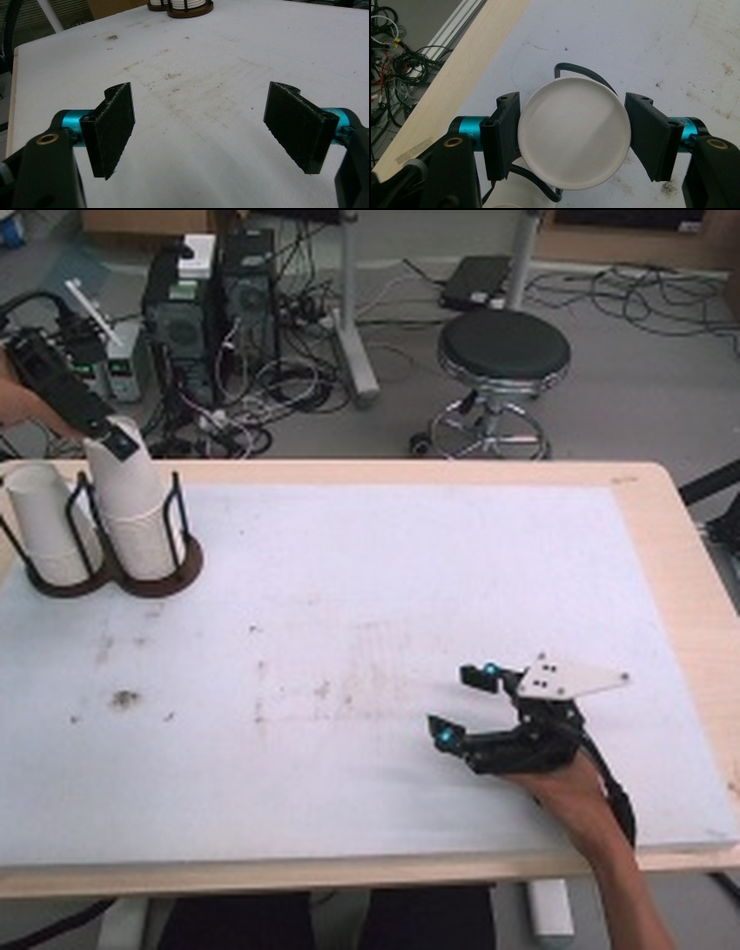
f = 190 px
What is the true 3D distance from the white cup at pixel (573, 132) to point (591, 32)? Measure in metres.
0.249 m.
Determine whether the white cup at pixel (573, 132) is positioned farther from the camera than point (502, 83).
No.
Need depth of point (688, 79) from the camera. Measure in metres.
0.297 m.
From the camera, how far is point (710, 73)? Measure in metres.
0.298 m.
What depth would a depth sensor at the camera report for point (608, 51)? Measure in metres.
0.301 m.
